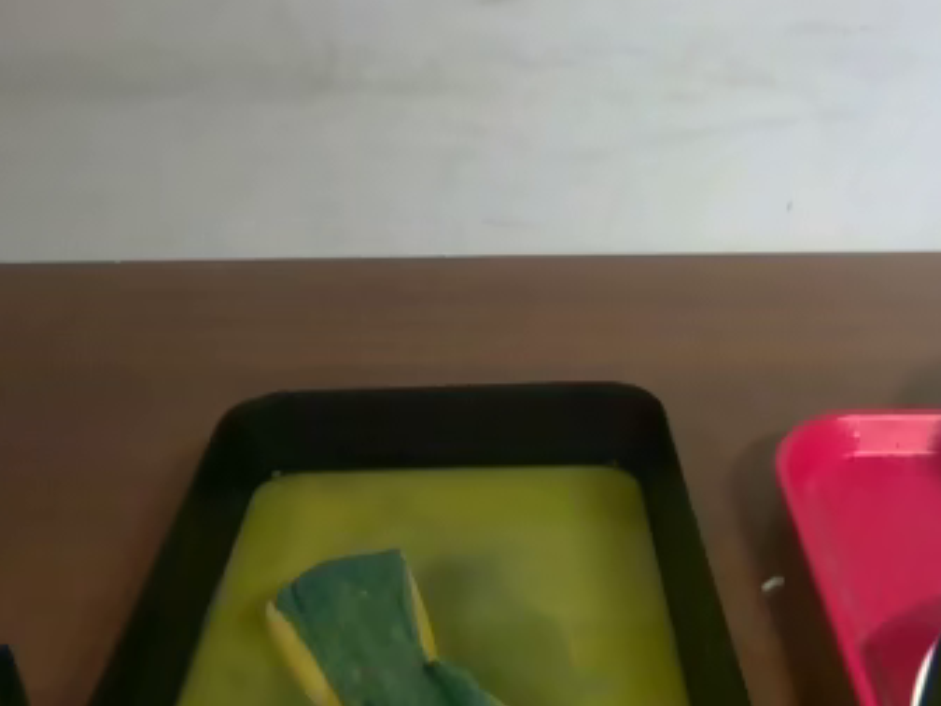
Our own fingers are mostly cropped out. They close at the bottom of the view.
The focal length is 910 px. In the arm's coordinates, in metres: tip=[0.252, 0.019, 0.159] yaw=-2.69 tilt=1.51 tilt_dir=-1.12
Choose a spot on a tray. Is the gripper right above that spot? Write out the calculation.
Tray: pixel (931, 519)
Where the gripper would land: below the picture
Offset right in the picture ≈ 0.174 m
Offset up in the picture ≈ 0.223 m
Picture right, in the arm's axes = (cos(yaw), sin(yaw)) = (cos(-2.69), sin(-2.69)) = (-0.900, -0.436)
Picture up, in the arm's axes = (-sin(yaw), cos(yaw)) = (0.436, -0.900)
Move = offset right × picture right + offset up × picture up = 0.174 × (-0.900, -0.436) + 0.223 × (0.436, -0.900) = (-0.059, -0.277) m
New position = tip + move = (0.252, 0.019) + (-0.059, -0.277) = (0.193, -0.258) m
Distance to move = √((-0.059)² + (-0.277)²) = 0.283 m
Lined up (within 0.02 m)? 0.283 ≥ 0.02, so no
